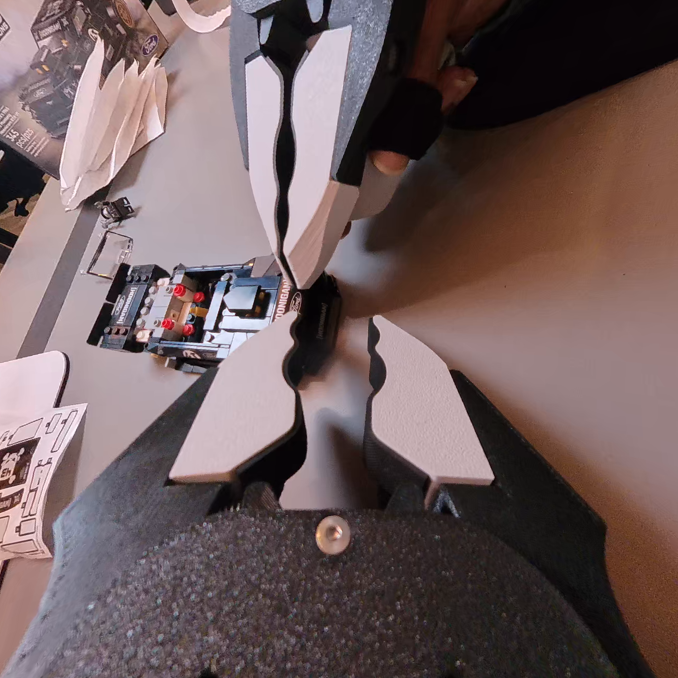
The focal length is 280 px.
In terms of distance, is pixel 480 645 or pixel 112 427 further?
pixel 112 427

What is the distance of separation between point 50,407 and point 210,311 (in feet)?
0.629

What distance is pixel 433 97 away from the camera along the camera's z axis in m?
0.105

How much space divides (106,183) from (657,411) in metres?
0.490

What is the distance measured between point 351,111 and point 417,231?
3.47 inches

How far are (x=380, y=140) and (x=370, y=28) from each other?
0.030 metres

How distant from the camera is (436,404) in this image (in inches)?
3.15

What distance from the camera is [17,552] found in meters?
0.188

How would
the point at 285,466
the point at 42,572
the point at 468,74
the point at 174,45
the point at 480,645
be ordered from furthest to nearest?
the point at 174,45 > the point at 42,572 > the point at 468,74 > the point at 285,466 > the point at 480,645

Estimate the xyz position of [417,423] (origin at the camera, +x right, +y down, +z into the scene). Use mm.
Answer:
(21, 22, 74)

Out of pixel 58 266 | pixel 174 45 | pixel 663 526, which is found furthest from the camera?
pixel 174 45

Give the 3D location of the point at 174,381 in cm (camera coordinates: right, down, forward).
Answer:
(-11.6, 3.0, 20.0)

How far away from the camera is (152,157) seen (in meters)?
0.332

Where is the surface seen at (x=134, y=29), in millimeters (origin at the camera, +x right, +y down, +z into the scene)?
(-284, -430, 396)

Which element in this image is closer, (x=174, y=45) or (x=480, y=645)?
(x=480, y=645)

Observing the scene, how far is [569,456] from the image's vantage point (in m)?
0.110

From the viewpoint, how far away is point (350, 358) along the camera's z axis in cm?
15.7

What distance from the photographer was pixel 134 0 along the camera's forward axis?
38.3cm

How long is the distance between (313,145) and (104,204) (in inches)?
12.26

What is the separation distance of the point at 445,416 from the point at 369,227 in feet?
0.458

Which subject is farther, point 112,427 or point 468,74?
point 112,427

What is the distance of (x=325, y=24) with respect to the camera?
0.304ft

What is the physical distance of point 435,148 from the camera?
183 millimetres
